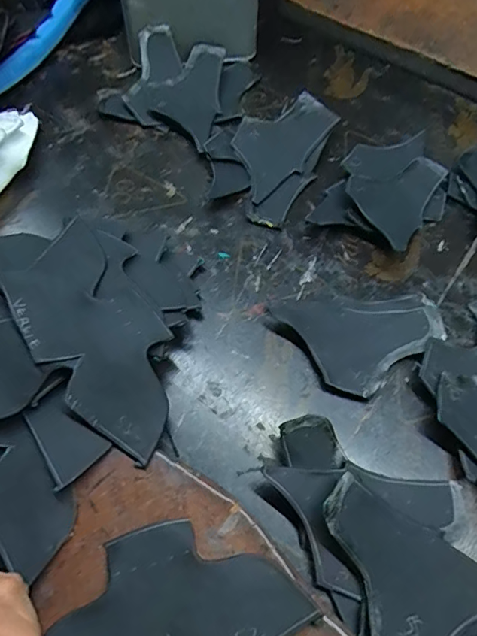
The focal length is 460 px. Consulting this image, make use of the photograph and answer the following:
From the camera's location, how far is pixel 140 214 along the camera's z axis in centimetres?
45.4

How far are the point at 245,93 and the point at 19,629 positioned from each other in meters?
0.527

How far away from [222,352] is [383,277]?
0.547ft

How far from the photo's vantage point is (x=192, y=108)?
498 millimetres

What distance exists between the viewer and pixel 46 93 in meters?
0.525

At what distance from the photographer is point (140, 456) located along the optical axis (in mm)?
321

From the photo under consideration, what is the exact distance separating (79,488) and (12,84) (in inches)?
18.03

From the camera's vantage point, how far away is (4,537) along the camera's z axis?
30.3cm

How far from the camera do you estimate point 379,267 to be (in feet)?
1.406

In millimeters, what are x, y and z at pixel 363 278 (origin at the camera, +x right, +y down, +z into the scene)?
(115, -37, 423)

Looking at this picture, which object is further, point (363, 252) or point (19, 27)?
point (19, 27)

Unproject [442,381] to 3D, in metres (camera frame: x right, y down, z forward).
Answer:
(0.158, 0.049, 0.356)

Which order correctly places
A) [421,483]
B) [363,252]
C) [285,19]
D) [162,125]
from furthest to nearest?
1. [285,19]
2. [162,125]
3. [363,252]
4. [421,483]

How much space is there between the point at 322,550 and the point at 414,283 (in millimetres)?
244

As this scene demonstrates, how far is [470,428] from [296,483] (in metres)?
0.137

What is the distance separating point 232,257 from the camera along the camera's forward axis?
430 millimetres

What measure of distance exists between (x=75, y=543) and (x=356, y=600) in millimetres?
186

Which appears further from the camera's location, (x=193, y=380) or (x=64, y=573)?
(x=193, y=380)

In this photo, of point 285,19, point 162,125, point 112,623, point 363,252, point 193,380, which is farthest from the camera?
point 285,19

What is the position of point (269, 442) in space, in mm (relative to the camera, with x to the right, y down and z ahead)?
(24, 96, 352)

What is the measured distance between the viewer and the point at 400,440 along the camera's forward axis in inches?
13.96

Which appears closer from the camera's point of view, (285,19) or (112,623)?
(112,623)

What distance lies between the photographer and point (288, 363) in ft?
1.255
